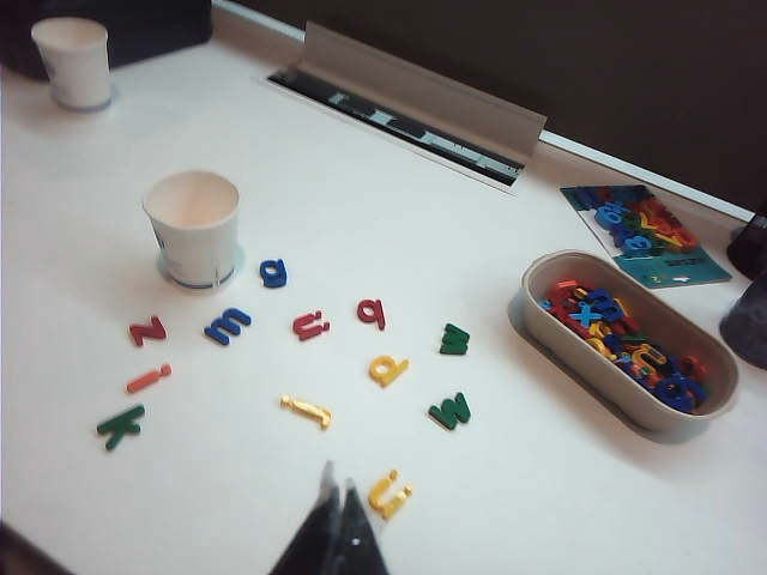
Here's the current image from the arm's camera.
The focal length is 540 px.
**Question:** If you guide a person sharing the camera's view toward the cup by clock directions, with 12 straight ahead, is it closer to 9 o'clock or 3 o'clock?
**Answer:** 9 o'clock

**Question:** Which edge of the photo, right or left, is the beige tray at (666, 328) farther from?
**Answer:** Left

